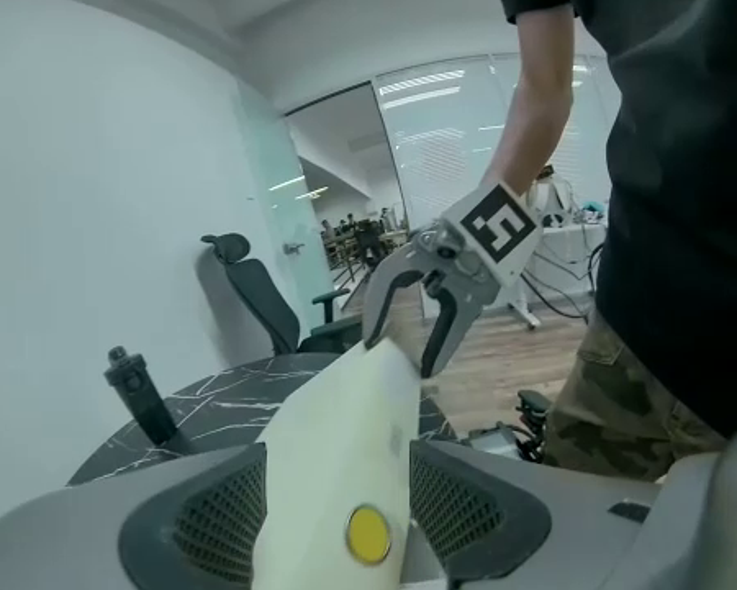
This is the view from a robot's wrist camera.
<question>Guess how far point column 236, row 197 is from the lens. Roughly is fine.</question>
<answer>roughly 54 in</answer>
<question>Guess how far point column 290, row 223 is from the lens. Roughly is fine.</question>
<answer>roughly 78 in</answer>
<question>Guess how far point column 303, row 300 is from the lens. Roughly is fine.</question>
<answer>roughly 76 in</answer>
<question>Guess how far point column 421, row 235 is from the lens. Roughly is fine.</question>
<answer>roughly 9 in</answer>
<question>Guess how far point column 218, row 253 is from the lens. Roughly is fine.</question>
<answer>roughly 41 in</answer>
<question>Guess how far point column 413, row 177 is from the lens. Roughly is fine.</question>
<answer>roughly 88 in</answer>
